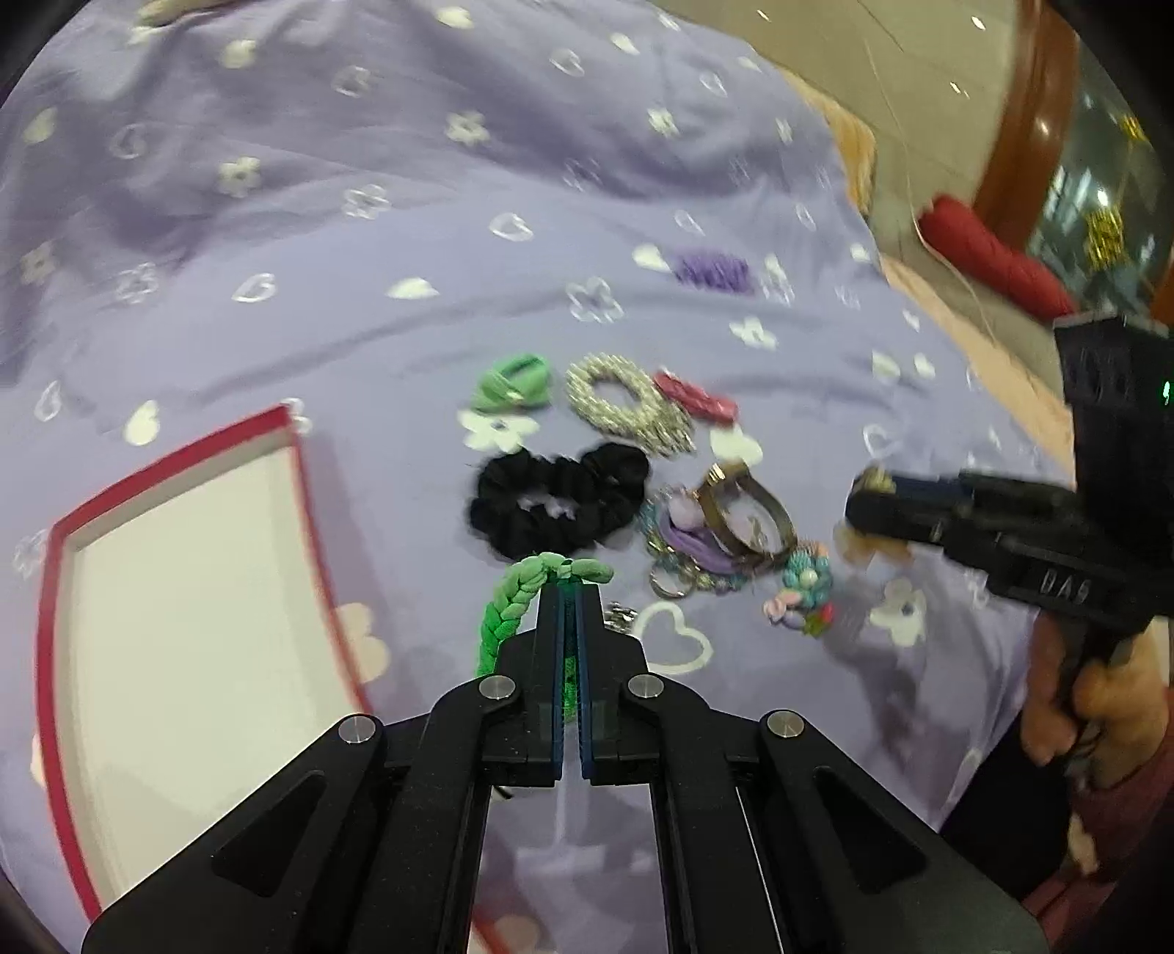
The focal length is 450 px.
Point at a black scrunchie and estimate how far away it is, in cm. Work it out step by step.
Location: (605, 481)
Endpoints: (468, 509), (643, 494)
Apparent size = √((643 − 468)² + (509 − 494)²) = 176 px
True size ≈ 8.5 cm
Distance from the camera = focal length × true size / apparent size = 450 × 8.5 / 176 = 21.7 cm
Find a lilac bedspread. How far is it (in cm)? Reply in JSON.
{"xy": [340, 207], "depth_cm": 33.8}
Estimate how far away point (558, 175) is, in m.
0.431
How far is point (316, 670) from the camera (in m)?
0.161
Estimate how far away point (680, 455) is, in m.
0.263
